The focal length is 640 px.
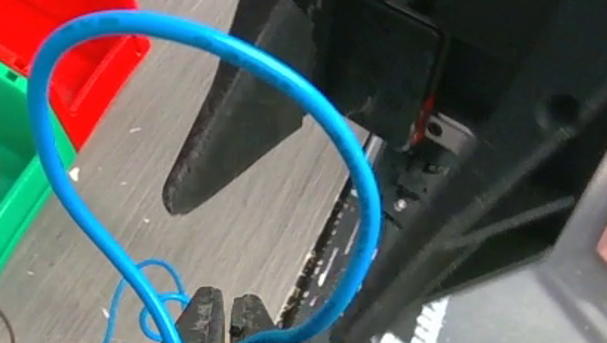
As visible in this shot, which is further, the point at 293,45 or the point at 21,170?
the point at 21,170

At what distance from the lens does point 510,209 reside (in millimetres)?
180

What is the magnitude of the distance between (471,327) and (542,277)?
121 mm

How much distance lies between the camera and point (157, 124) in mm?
515

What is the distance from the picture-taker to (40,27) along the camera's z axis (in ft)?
1.619

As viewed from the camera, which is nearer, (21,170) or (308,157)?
(21,170)

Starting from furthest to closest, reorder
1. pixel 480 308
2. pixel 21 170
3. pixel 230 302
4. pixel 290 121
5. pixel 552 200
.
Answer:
1. pixel 480 308
2. pixel 230 302
3. pixel 21 170
4. pixel 290 121
5. pixel 552 200

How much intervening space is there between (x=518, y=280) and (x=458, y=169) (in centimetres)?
52.7

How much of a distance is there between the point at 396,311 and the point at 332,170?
0.418 m

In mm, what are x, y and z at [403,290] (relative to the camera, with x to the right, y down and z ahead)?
(26, 31, 169)

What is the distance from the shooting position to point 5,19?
0.481 meters

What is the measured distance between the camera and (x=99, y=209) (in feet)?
1.501

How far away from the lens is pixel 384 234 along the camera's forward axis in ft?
1.878

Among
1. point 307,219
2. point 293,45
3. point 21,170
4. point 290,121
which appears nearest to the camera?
point 293,45

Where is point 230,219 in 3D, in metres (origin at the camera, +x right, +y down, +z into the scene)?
(-0.060, 0.039, 0.512)

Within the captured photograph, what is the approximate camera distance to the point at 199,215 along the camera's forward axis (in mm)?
499

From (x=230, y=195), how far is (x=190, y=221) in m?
0.045

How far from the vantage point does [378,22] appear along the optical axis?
8.21 inches

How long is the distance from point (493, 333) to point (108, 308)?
359 millimetres

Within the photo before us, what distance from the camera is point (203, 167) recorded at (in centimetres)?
20.0

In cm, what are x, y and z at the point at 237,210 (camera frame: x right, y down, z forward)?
(-5.5, 3.2, 51.9)

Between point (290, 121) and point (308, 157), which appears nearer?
point (290, 121)

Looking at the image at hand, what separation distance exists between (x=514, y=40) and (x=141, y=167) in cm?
36.2
